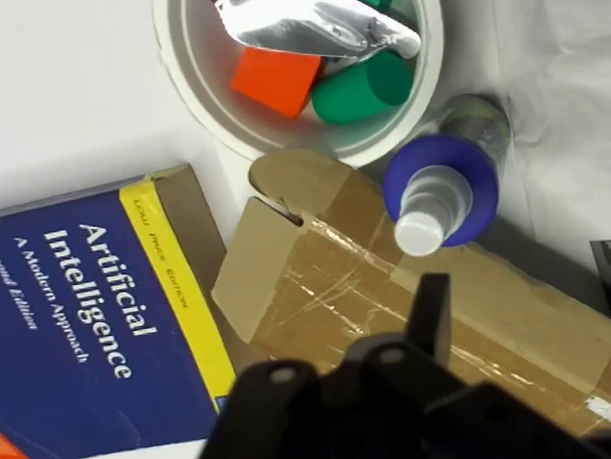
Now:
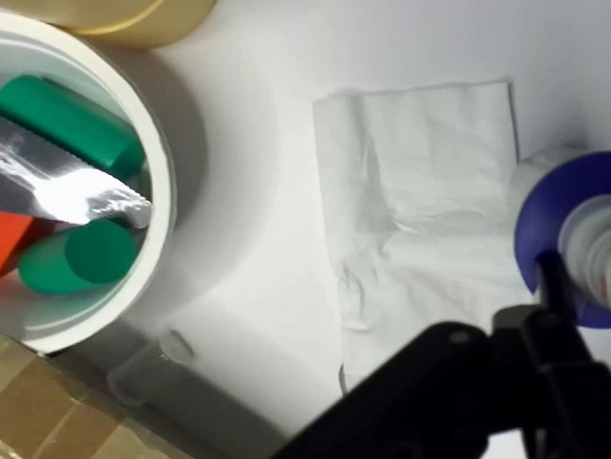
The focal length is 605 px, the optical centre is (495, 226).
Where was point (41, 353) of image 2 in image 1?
[355, 168]
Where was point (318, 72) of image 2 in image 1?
out of view
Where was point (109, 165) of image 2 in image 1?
[376, 4]
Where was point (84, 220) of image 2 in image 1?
[365, 54]
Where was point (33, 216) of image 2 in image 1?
[321, 55]
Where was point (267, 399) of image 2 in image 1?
[509, 203]
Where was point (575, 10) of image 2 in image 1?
out of view
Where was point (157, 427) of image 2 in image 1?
hidden
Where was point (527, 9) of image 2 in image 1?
out of view
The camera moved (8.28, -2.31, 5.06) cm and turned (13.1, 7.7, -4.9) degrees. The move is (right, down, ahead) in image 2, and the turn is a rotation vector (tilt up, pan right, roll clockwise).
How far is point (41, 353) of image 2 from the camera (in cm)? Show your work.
Same point in image 1: (355, 168)
Lens distortion: small
With the camera's turn undone = (355, 168) rotated by (-13.1, -7.7, 4.9) degrees = (265, 292)
Disparity in x = 265 - 41 = 224 px
Pixels from centre = 265 - 495 = -230 px
Depth = (focal length * move right - pixels from centre * move ahead) / disparity = (605 * 8.28 - (-230) * 5.06) / 224 = (5009.4 - (-1163.8)) / 224 = 6173.2 / 224 = 27.6 cm
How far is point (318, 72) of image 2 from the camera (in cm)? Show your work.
Same point in image 1: out of view, so can't triangulate
Depth: about 32.6 cm
